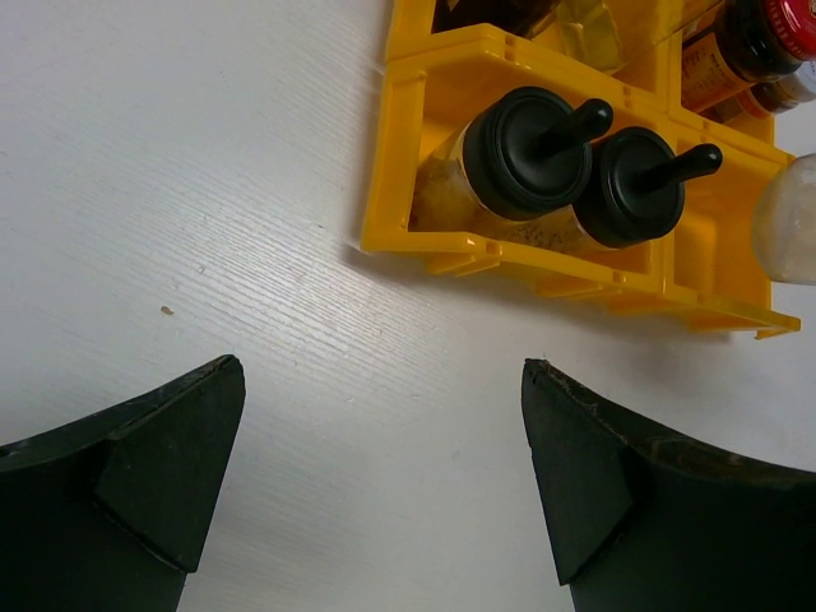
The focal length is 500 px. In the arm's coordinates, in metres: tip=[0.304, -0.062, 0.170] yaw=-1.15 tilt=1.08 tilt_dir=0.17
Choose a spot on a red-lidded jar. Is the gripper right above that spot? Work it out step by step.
Red-lidded jar: pixel (746, 43)
Going straight down, the gripper lands at: (277, 373)
Error right in the picture ≈ 0.250 m
Error up in the picture ≈ 0.201 m
Picture right, in the arm's axes = (cos(yaw), sin(yaw)) = (cos(-1.15), sin(-1.15)) = (0.408, -0.913)
Picture up, in the arm's axes = (-sin(yaw), cos(yaw)) = (0.913, 0.408)
Move = error right · picture right + error up · picture up = 0.250 · (0.408, -0.913) + 0.201 · (0.913, 0.408) = (0.286, -0.146) m
Target = tip + move = (0.304, -0.062) + (0.286, -0.146) = (0.590, -0.208) m
Length of the move = √(0.286² + (-0.146)²) = 0.321 m
Lined up (within 0.02 m)? 0.321 ≥ 0.02, so no
